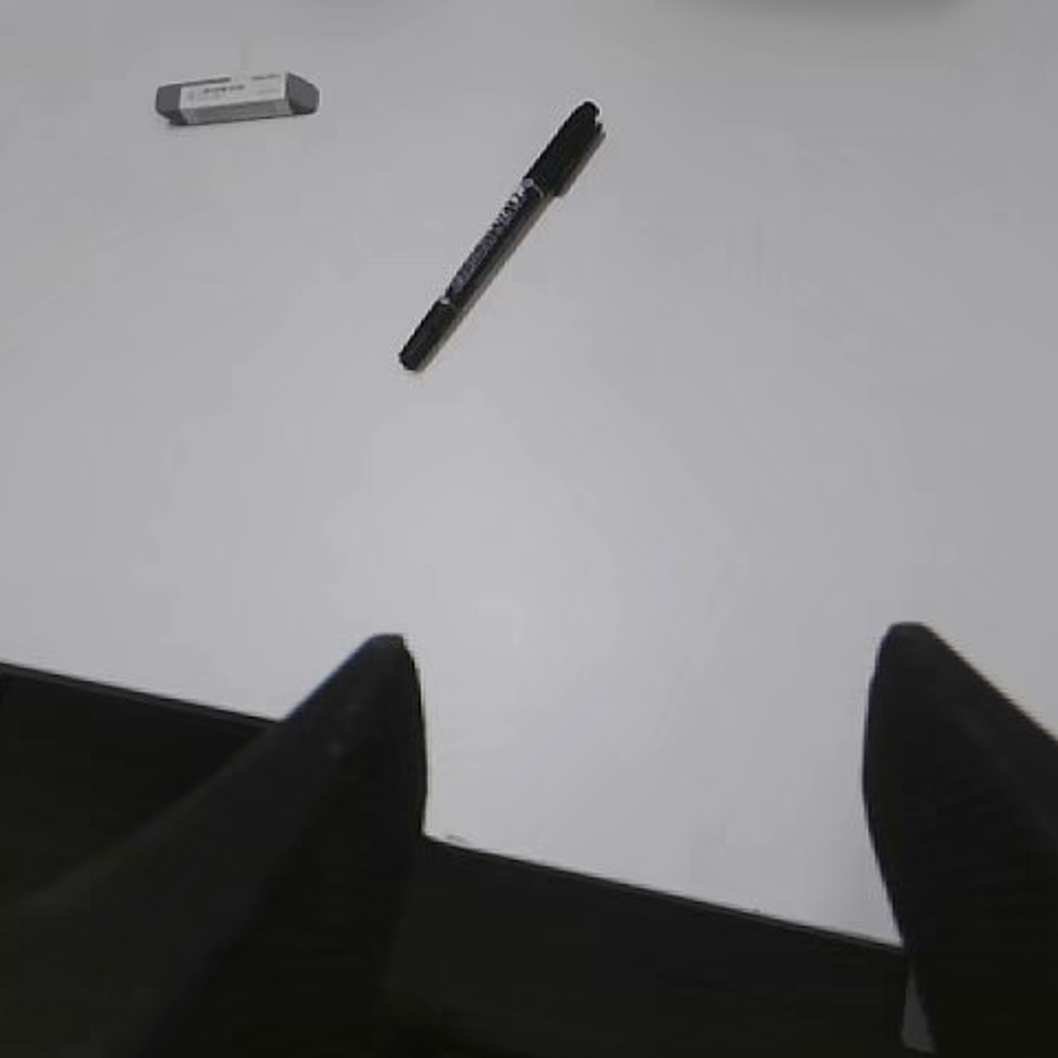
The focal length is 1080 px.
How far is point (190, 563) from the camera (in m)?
0.360
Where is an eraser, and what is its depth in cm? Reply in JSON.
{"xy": [245, 98], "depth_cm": 44.5}
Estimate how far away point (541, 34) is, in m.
0.468
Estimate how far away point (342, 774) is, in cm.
9.3
